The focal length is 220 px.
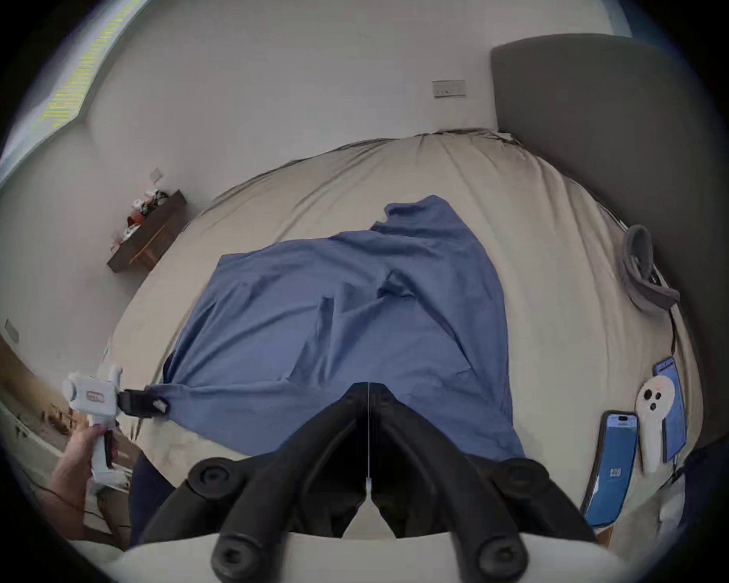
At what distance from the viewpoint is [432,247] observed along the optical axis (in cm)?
36.3

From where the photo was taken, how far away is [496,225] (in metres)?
0.379

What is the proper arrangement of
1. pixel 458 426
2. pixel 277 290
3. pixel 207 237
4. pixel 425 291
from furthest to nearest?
1. pixel 207 237
2. pixel 277 290
3. pixel 425 291
4. pixel 458 426

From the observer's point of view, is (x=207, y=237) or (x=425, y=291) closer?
(x=425, y=291)

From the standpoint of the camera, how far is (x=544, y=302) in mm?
252

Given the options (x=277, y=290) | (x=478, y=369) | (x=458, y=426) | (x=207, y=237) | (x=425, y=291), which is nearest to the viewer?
(x=458, y=426)

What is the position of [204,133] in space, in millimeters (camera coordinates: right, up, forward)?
(-1085, 1068, 992)

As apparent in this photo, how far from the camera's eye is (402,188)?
56.6cm

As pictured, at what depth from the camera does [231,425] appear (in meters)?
0.247

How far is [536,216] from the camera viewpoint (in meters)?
0.369

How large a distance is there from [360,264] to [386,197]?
0.869 feet

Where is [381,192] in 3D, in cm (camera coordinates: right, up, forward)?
(4.8, 27.6, 58.0)

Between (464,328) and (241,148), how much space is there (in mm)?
1604

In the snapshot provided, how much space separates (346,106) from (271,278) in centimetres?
110.4

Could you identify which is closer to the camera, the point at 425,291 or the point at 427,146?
the point at 425,291

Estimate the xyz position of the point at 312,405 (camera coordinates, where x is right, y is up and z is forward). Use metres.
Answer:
(-0.066, -0.143, 0.250)

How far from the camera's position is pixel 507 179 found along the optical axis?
49.3cm

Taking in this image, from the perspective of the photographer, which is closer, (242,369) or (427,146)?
(242,369)

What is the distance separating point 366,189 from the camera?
0.620m

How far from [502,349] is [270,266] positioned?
1.504 ft

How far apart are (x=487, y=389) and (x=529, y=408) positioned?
0.194 ft

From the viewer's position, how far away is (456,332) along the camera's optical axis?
10.12 inches

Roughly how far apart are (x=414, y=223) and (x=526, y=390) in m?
0.355
